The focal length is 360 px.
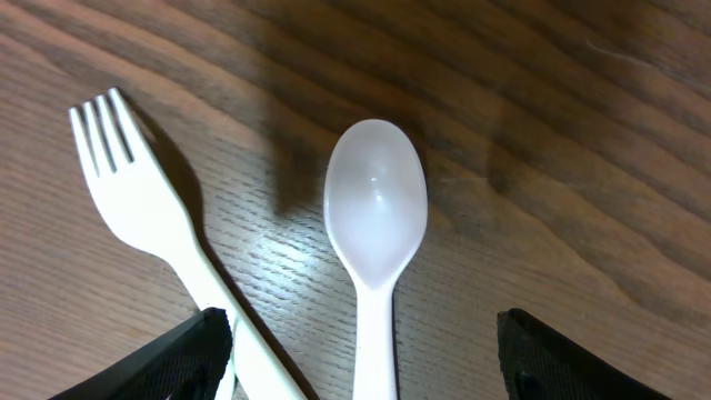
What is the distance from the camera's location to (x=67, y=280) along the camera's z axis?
0.456 ft

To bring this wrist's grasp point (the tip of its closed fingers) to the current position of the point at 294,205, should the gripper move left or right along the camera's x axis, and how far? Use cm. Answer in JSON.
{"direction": "left", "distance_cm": 2.1}

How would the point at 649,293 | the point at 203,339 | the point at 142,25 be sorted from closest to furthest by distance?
the point at 203,339, the point at 142,25, the point at 649,293

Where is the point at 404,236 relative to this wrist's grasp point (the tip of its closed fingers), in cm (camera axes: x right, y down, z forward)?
(1.7, -2.2, 2.6)

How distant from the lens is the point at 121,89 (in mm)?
115

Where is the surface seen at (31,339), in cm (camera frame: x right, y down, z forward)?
(-13.6, 5.8, 14.9)

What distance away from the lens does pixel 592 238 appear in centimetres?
12.6

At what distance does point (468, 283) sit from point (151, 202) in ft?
0.38

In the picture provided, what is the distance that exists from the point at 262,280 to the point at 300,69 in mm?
77

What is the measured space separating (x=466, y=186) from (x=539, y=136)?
28mm

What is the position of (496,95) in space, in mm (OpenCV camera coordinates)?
(43, -33, 111)

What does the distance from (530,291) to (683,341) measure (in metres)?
0.07

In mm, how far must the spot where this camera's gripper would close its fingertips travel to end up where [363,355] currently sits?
54

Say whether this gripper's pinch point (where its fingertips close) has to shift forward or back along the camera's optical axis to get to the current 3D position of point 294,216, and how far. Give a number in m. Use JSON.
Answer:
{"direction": "forward", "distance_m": 0.032}

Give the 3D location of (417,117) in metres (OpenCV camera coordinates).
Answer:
(0.019, -0.026, 0.114)

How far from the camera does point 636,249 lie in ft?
0.42

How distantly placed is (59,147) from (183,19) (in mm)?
63

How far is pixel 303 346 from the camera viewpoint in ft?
0.48

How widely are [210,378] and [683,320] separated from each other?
167 millimetres

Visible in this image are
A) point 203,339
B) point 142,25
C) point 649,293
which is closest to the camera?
point 203,339

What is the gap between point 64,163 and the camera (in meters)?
0.12

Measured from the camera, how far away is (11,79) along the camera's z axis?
11.5 cm

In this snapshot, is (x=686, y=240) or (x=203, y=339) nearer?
(x=203, y=339)

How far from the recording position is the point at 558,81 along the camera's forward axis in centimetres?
10.9

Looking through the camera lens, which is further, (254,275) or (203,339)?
(254,275)

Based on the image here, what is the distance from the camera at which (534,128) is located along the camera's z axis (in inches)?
4.49
